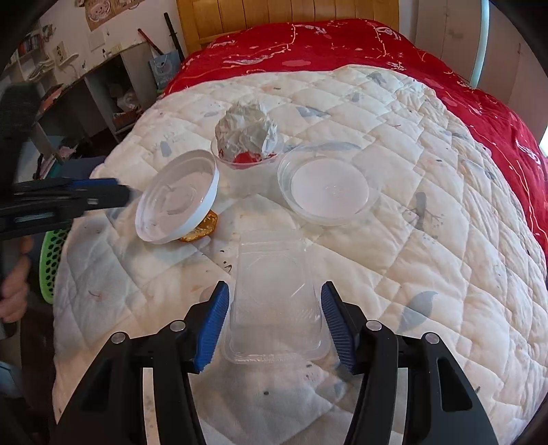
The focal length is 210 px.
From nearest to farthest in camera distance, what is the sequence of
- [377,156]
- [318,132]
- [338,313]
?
[338,313]
[377,156]
[318,132]

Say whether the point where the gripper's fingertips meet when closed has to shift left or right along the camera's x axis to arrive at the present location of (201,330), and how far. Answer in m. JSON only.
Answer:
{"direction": "left", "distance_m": 0.030}

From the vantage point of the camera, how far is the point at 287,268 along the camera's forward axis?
6.00 inches

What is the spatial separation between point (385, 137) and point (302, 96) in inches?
6.22

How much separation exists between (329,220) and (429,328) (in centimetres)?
11.7

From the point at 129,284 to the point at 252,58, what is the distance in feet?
2.63

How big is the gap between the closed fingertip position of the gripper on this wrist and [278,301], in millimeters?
13

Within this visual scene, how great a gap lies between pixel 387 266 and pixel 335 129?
19.1 centimetres

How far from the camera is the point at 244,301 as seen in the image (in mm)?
140

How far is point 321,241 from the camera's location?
0.16 m

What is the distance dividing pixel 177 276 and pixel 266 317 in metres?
0.08

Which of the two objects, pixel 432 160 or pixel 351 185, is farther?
pixel 432 160

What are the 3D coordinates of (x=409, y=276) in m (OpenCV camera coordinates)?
(0.102, 0.033, 0.132)

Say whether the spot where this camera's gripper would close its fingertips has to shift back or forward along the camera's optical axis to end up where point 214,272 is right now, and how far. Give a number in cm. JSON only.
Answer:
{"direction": "forward", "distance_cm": 2.6}

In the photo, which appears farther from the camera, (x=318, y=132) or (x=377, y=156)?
(x=318, y=132)

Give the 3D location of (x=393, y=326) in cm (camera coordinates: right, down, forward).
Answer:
(7.5, 5.9, 10.8)

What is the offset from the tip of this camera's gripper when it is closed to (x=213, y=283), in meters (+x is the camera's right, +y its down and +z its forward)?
(-0.046, 0.001, 0.020)

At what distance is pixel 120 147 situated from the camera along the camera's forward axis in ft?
0.88

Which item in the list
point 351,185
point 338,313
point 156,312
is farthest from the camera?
point 351,185

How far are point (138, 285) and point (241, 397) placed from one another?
11.7 centimetres

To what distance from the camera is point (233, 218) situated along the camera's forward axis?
183 mm

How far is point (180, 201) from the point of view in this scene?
0.17 metres

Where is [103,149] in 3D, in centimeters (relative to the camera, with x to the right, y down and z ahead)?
(-158.5, -77.9, 137.3)

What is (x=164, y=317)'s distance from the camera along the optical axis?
0.430ft

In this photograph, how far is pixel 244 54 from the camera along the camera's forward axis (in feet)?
2.01

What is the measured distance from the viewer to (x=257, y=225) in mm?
178

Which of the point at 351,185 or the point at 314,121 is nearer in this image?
the point at 351,185
